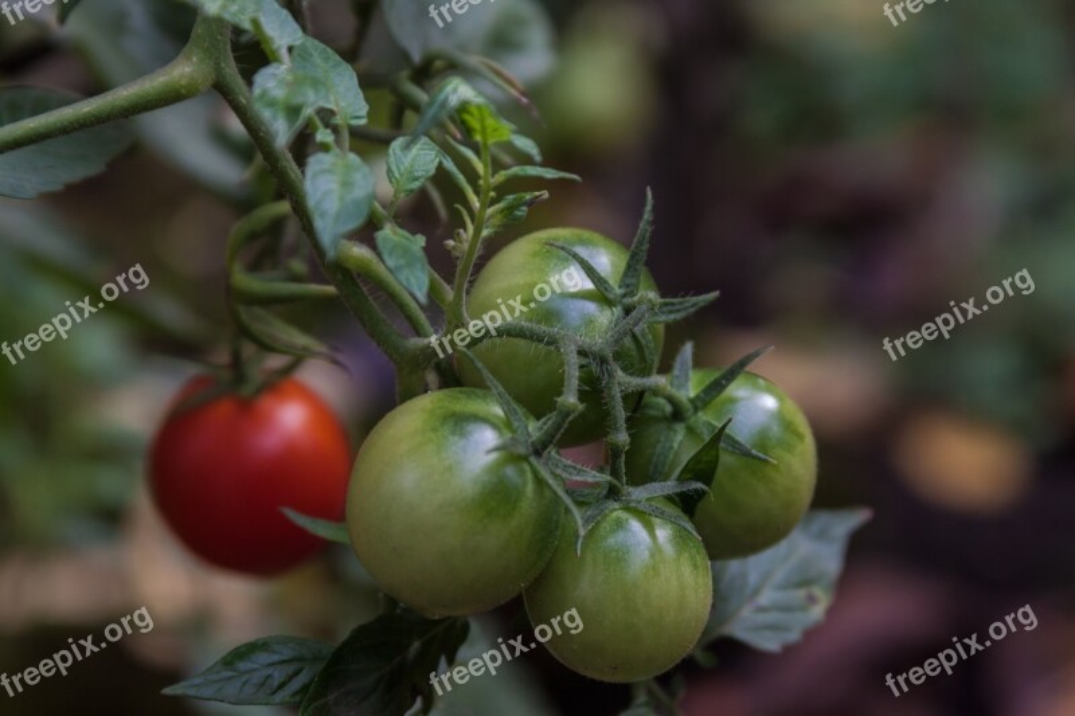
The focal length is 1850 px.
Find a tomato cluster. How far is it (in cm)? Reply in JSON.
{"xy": [501, 486], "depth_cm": 28.1}
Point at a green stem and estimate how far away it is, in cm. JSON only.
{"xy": [301, 210], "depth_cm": 29.2}
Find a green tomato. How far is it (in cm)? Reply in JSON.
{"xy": [449, 507], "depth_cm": 28.0}
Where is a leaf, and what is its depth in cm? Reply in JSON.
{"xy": [260, 673], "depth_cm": 30.8}
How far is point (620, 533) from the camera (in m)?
0.290
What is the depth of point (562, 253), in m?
0.310
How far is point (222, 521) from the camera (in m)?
0.405
